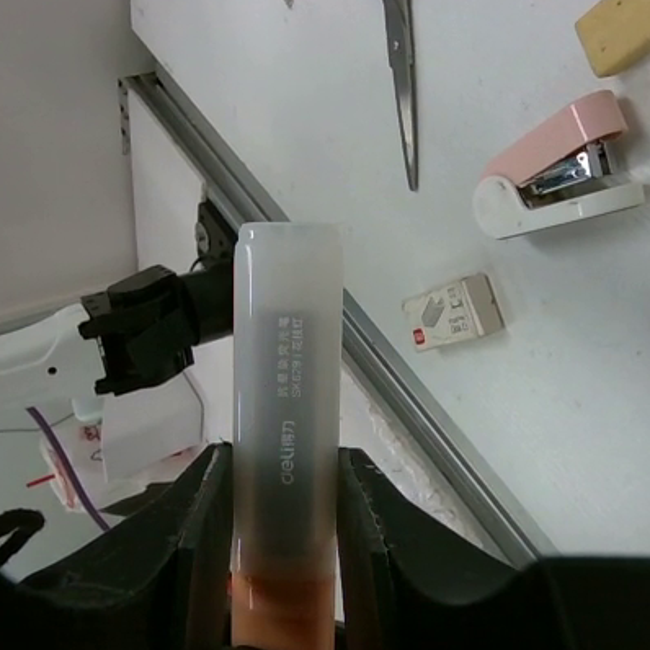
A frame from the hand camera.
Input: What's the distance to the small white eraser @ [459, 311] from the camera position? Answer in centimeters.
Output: 31.7 centimeters
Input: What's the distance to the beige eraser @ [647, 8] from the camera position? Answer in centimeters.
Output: 20.0 centimeters
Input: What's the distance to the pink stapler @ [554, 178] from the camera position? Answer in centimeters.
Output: 24.0 centimeters
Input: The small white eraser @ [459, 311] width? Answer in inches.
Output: 1.2 inches
